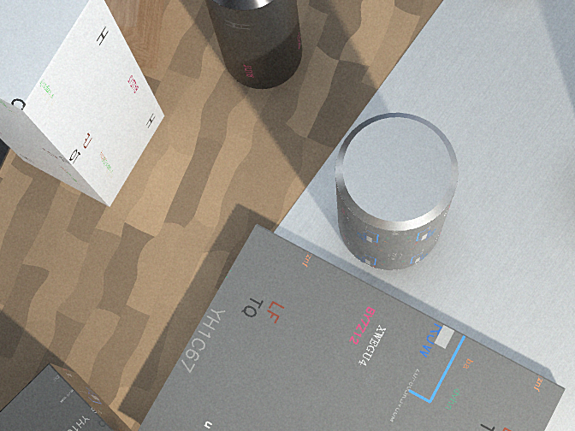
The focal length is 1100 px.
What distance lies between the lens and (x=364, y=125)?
59.2cm

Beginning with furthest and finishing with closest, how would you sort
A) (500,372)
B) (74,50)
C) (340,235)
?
(340,235) > (500,372) > (74,50)

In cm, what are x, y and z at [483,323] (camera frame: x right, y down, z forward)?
(12.3, 6.8, 68.4)

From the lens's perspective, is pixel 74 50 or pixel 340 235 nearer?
pixel 74 50

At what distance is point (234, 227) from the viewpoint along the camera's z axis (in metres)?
0.708

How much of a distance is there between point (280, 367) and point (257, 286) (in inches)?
2.04

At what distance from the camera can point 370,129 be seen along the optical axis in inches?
23.23

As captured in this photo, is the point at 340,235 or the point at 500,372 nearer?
the point at 500,372

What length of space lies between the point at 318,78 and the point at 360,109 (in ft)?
0.116

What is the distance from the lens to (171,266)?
0.705 m

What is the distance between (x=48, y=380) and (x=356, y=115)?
0.853 feet

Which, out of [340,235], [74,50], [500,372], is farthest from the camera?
[340,235]

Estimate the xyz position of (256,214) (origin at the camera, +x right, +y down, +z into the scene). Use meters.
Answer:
(-0.020, -0.001, 0.709)

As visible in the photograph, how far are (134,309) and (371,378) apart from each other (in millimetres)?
158

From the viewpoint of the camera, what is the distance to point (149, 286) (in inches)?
27.65

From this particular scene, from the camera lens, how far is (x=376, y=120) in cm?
59.2

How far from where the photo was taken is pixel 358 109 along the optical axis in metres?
0.722

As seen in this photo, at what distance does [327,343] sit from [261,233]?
3.17 inches

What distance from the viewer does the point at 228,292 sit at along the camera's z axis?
2.230 feet

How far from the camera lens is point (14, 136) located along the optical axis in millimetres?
634

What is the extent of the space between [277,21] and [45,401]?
25.4cm

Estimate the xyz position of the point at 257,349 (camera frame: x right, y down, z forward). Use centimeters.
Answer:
(-1.8, 8.2, 67.0)
